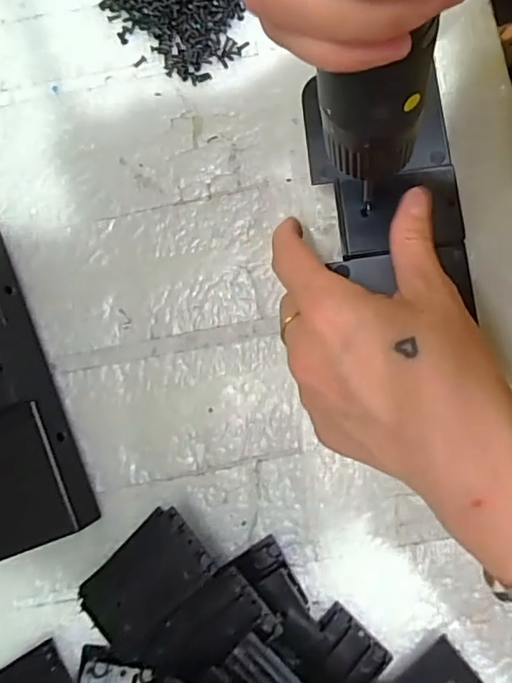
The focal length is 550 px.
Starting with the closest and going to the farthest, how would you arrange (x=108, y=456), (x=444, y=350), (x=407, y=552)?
(x=444, y=350) < (x=407, y=552) < (x=108, y=456)

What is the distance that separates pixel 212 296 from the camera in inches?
11.73

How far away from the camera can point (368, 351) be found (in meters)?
0.198

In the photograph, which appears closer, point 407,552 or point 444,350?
point 444,350

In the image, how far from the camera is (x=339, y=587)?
0.286 meters

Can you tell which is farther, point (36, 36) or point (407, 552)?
point (36, 36)

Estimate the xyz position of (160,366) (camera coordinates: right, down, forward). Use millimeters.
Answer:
(-46, 9, 305)

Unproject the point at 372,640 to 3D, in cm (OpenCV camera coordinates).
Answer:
(5.8, 13.6, 28.0)

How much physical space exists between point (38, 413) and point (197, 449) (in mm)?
78

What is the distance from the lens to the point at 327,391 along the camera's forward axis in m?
0.214

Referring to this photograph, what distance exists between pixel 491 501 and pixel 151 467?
18.1cm

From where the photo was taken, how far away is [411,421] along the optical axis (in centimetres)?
18.9

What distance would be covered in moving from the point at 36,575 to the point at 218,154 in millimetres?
230

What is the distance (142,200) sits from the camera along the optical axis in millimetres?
306

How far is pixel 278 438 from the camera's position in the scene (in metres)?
0.291

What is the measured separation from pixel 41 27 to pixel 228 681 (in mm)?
346

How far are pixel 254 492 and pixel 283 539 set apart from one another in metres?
0.026

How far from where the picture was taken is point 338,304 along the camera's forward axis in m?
0.207

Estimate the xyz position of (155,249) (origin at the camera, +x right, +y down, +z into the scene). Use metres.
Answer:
(-0.052, -0.053, 0.304)

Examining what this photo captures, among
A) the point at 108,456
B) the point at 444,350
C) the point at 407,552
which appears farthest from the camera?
the point at 108,456

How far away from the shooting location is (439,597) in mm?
276

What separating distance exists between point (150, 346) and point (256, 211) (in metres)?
0.089

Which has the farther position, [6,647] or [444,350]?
[6,647]
